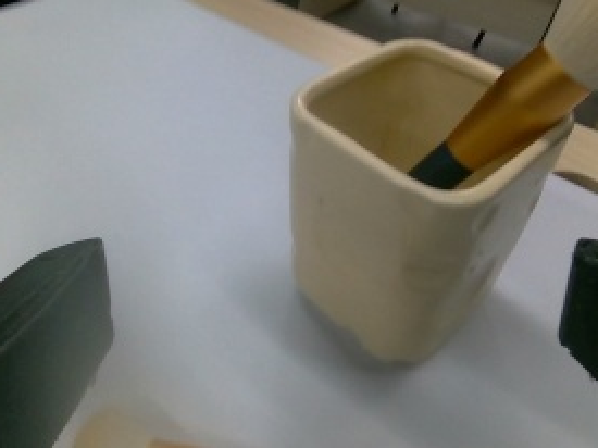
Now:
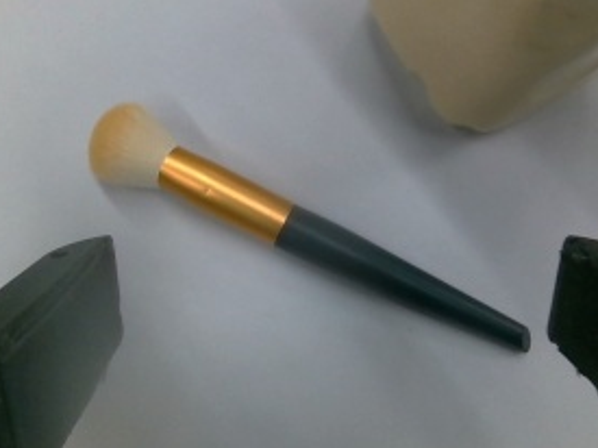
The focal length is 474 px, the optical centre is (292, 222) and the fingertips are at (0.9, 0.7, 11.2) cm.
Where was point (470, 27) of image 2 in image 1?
[370, 286]
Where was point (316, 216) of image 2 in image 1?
out of view
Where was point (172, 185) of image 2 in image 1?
out of view
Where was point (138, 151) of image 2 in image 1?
out of view
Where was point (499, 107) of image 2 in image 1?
[417, 339]
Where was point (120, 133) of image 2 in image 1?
[102, 440]
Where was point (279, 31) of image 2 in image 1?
[230, 318]
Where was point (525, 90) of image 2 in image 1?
[429, 321]
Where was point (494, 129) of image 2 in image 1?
[424, 357]
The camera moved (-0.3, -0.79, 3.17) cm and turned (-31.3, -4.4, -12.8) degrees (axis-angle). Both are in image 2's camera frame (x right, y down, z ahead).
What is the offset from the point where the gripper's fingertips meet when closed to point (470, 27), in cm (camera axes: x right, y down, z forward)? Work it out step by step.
Match in image 1: (370, 286)
Lens distortion: small
With the camera's turn undone = (370, 286) rotated by (31.3, 4.4, 12.8) degrees = (429, 39)
Shift in x = 429 - 470 = -41 px
Pixels from centre = 429 - 292 = 137 px
Depth = (focal length * move right - pixels from centre * move ahead) / shift = (474 * (-0.3) - 137 * 3.17) / (-41) = (-142.2 - 434.29) / (-41) = -576.49 / (-41) = 14.1 cm
Right of the camera = (x - centre x) * depth / focal length = (470 - 292) * 14.1 / 474 = 5.3 cm
Down from the camera = (y - centre y) * depth / focal length = (27 - 222) * 14.1 / 474 = -5.8 cm
From the fingertips = (right, down, depth) - fingertips = (5.3, -5.8, 14.1) - (0.9, 0.7, 11.2) = (4.4, -6.5, 2.9) cm
Would the fingertips close on that exact spot? no
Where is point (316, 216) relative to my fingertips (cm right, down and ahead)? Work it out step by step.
Match in image 1: out of view, so can't triangulate
Depth by eye ~ 16.6 cm
Right of the camera = (x - centre x) * depth / focal length = (316 - 292) * 16.6 / 474 = 0.8 cm
Down from the camera = (y - centre y) * depth / focal length = (216 - 222) * 16.6 / 474 = -0.2 cm
From the fingertips = (right, down, depth) - fingertips = (0.8, -0.2, 16.6) - (0.9, 0.7, 11.2) = (-0.1, -0.9, 5.4) cm
Would the fingertips close on that exact spot? no
